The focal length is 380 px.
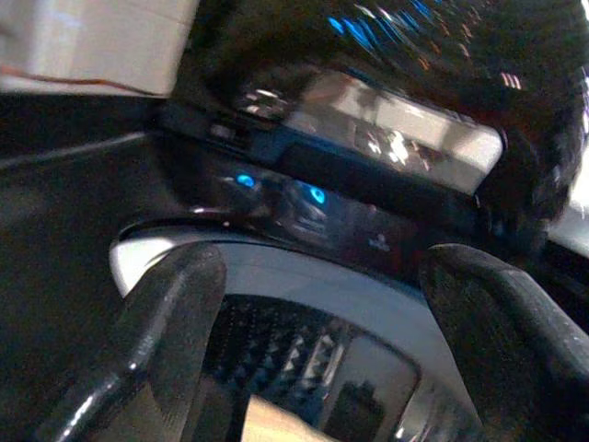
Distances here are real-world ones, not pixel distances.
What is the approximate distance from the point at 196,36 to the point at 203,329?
41.4 cm

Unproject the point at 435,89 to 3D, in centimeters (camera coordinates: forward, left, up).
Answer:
(44.6, -16.8, 16.1)

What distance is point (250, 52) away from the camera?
0.43 metres

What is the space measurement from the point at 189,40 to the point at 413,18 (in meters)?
0.25

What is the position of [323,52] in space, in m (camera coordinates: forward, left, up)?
(0.432, -0.032, 0.199)

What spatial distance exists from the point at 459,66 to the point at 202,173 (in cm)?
32.8

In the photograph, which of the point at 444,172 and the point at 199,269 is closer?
the point at 199,269

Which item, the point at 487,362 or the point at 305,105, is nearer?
the point at 487,362

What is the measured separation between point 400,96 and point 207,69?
0.772 feet

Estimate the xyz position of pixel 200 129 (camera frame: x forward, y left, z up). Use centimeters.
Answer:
(45.6, 11.7, 11.5)

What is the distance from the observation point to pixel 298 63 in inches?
17.27

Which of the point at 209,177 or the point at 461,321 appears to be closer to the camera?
the point at 461,321

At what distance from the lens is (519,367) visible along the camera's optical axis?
6.3cm

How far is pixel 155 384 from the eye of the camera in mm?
62

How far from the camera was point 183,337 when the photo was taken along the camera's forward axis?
0.235 feet

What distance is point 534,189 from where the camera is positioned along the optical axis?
0.49 metres

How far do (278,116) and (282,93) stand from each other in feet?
0.09

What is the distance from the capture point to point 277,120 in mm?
471

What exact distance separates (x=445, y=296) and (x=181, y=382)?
61 millimetres

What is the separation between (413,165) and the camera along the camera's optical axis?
1.635ft

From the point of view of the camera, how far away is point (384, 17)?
409 mm
